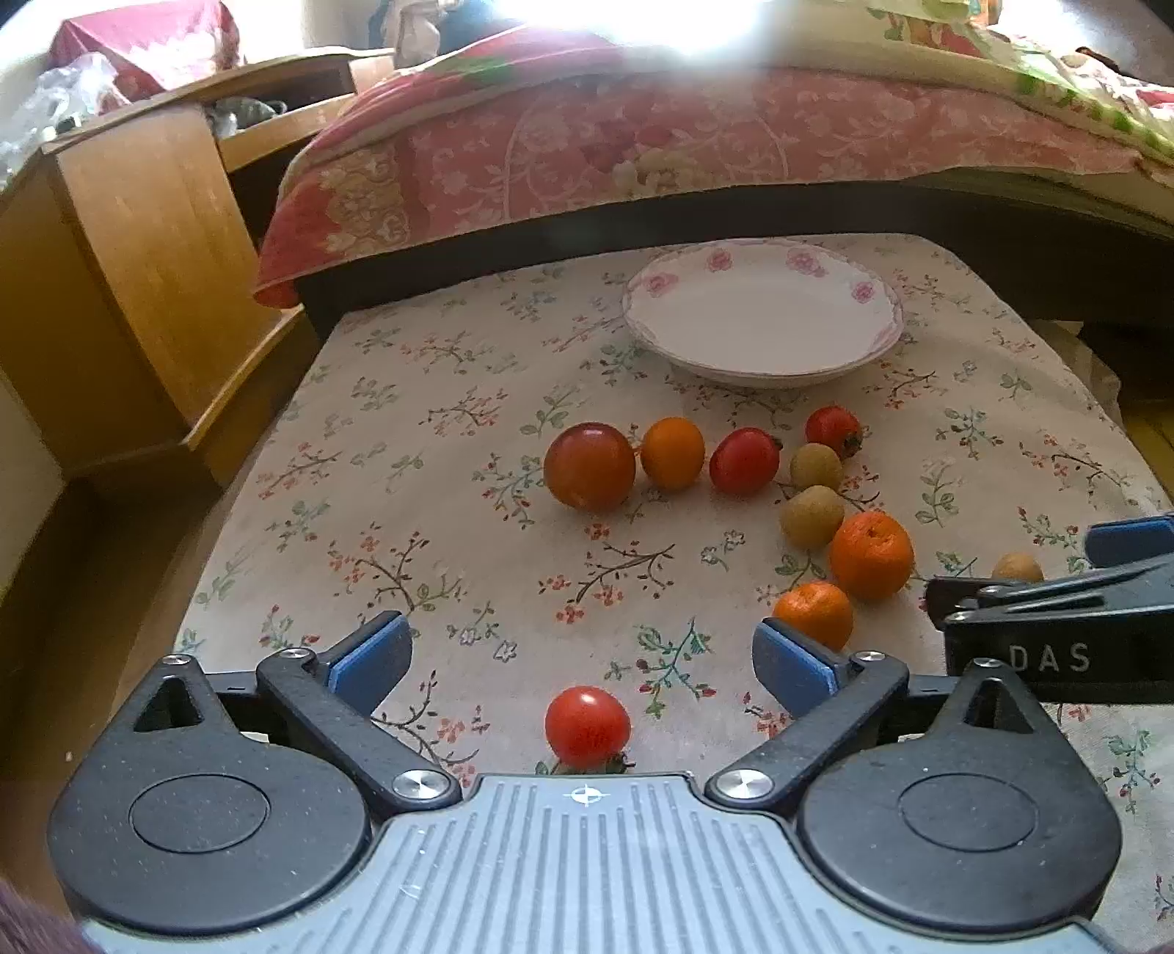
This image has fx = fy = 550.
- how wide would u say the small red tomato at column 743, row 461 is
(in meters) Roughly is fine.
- approximately 0.03 m
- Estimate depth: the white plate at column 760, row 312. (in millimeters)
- approximately 352 mm
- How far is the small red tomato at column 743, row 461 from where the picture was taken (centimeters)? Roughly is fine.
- approximately 25 cm
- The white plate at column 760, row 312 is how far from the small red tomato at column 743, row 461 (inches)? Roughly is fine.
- approximately 6 in
